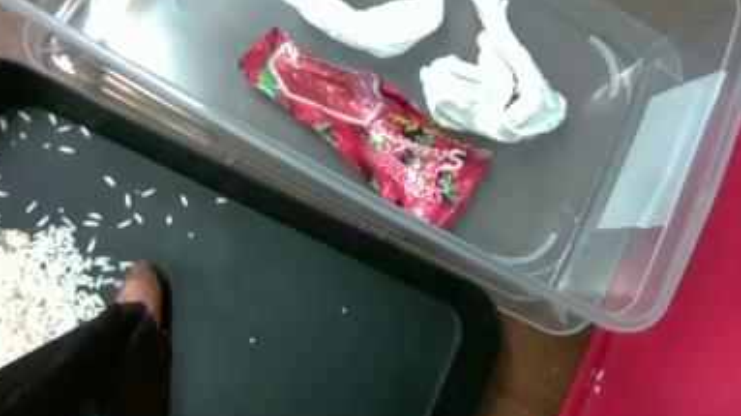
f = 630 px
the black tray @ <339, 337> alignment move from the tool axis:
left 6 centimeters and down 16 centimeters
forward gap from the jaw tips along the tool axis to the black tray @ <339, 337>:
16 centimeters
the red wrapper @ <424, 169> side relative to gripper (left/right):
left
